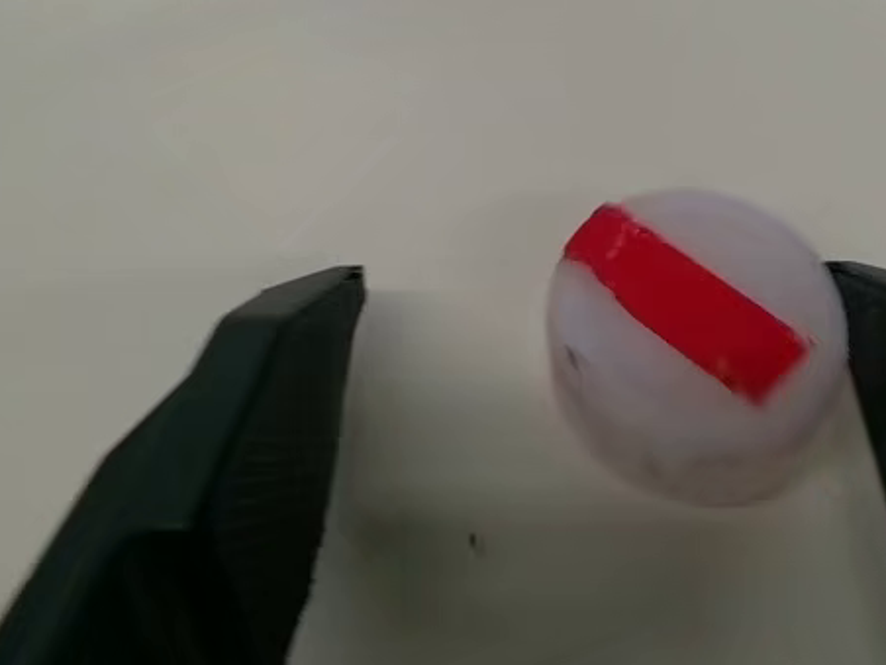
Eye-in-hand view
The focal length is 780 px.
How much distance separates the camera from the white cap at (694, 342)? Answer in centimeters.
Roughly 8.4 cm from the viewpoint.
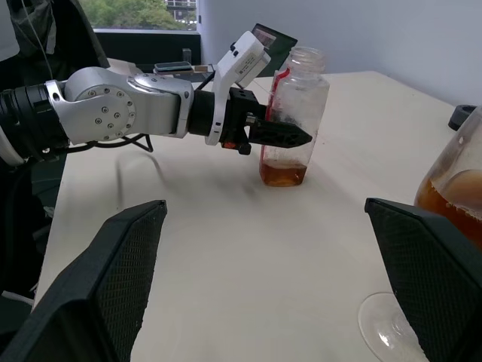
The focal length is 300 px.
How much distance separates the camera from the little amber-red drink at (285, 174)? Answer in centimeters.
Roughly 37.2 cm from the viewpoint.
